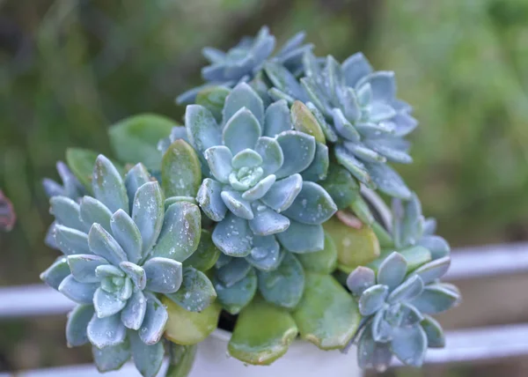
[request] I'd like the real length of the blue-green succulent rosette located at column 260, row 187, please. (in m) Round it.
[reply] About 0.09m.
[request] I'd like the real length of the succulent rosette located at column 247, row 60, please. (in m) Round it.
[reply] About 0.07m.
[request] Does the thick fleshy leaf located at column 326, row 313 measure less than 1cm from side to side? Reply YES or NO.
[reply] NO.
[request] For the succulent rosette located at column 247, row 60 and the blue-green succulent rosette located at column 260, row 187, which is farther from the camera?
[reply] The succulent rosette.
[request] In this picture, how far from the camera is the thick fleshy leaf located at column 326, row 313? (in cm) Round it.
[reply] About 34cm.
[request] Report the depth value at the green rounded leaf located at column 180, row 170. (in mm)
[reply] About 328mm.
